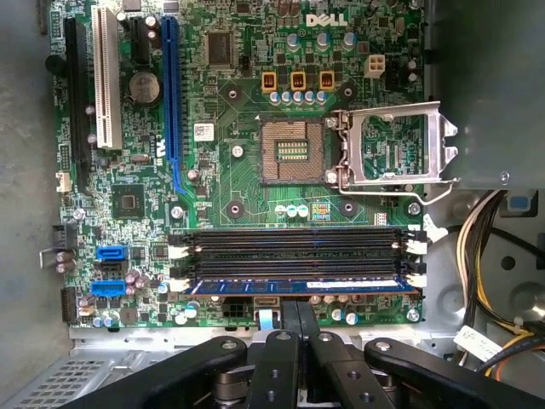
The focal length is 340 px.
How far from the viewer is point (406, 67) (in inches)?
8.38

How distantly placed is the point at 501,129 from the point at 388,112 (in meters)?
0.065

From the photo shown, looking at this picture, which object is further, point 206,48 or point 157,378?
point 206,48

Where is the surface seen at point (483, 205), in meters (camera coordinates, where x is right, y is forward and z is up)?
(0.132, 0.210, 0.002)

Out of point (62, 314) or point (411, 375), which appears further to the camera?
point (62, 314)

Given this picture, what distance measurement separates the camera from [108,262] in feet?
0.732

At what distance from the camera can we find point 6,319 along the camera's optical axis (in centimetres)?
18.5

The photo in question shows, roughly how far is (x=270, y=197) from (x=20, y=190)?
0.491ft

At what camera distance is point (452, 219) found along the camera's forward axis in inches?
9.04

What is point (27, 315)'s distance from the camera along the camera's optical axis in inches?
7.87

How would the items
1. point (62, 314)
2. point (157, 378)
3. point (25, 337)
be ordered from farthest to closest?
point (62, 314)
point (25, 337)
point (157, 378)

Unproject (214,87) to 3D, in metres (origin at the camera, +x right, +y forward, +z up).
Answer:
(-0.038, 0.218, 0.079)

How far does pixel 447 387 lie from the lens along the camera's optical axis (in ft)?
0.287

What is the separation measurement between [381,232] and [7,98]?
0.237 meters

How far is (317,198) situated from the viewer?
0.222 meters

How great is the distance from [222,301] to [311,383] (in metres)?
0.121

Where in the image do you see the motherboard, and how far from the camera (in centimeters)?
[256,127], 22.0 centimeters

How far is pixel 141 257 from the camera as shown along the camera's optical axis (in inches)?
8.92
